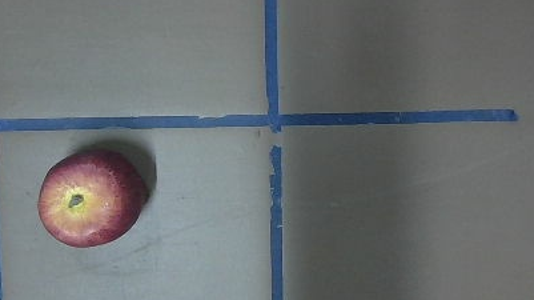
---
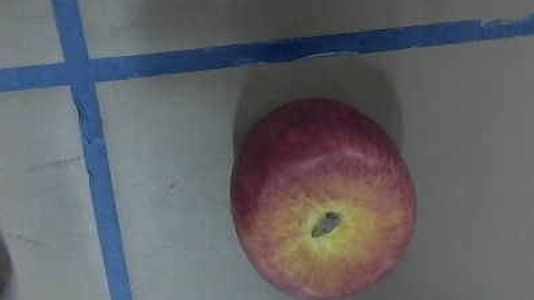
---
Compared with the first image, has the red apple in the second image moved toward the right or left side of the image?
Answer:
right
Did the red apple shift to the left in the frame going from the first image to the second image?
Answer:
no
